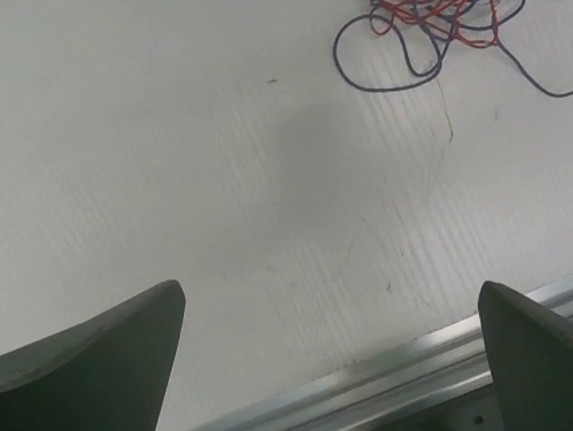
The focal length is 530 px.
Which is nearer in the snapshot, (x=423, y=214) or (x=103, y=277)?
(x=423, y=214)

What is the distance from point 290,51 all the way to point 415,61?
7.1 cm

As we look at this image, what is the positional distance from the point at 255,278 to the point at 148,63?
0.459 ft

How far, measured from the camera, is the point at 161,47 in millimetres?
305

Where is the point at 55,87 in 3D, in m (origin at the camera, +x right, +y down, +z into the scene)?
(-0.132, -0.073, 0.315)

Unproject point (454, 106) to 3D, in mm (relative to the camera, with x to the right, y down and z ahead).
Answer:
(97, -63, 296)

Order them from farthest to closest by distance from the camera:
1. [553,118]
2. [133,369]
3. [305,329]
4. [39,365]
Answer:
[305,329]
[553,118]
[133,369]
[39,365]

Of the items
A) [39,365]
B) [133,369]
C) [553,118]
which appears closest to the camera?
[39,365]

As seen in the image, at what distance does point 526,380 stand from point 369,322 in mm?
222

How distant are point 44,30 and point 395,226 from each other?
0.753 ft

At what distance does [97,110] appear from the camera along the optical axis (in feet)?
1.035

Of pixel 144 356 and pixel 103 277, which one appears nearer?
pixel 144 356

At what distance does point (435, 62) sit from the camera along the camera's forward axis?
0.958 ft

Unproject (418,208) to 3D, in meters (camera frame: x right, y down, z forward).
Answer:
(0.079, -0.004, 0.310)

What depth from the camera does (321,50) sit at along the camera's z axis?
297 mm

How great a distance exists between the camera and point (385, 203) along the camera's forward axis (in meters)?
0.311

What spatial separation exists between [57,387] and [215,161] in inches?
9.37

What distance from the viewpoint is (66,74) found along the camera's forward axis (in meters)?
0.313

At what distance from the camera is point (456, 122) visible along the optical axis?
29.8 centimetres

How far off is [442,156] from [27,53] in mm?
245

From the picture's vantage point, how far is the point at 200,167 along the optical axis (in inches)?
12.46

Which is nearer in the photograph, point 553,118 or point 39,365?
point 39,365

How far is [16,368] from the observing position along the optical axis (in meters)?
0.084
